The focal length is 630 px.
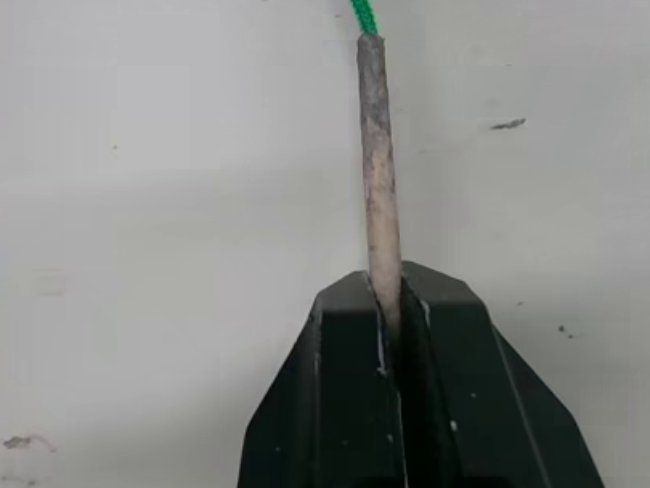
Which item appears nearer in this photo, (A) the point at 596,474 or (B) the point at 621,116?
(A) the point at 596,474

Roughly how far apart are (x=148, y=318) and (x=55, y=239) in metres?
0.02

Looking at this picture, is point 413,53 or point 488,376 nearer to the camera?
point 488,376

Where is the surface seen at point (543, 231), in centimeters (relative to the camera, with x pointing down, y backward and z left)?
(-0.2, -10.6, -3.7)

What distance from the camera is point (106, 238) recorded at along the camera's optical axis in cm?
10.9

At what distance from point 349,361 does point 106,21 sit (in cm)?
8.9

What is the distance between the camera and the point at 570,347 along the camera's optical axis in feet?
0.33

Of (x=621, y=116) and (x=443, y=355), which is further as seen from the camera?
(x=621, y=116)

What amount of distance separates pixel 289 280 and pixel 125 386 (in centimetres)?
3.2

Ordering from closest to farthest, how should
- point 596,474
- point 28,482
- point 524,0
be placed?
point 596,474 < point 28,482 < point 524,0

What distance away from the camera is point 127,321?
0.345 feet

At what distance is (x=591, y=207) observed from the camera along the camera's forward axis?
0.353 feet

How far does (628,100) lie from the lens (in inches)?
4.46

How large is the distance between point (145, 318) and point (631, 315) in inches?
3.17

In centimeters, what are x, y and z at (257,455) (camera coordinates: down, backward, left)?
(2.2, -6.5, 0.7)

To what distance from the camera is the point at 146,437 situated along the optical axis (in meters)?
0.10

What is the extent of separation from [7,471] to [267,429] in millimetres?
57

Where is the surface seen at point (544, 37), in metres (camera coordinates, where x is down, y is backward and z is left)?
(-0.039, -0.117, -0.041)

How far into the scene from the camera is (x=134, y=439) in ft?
0.33

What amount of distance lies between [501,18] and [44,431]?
109 mm

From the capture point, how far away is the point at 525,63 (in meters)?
0.12

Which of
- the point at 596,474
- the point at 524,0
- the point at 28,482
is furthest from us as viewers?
the point at 524,0

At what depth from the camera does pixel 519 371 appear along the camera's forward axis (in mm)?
72
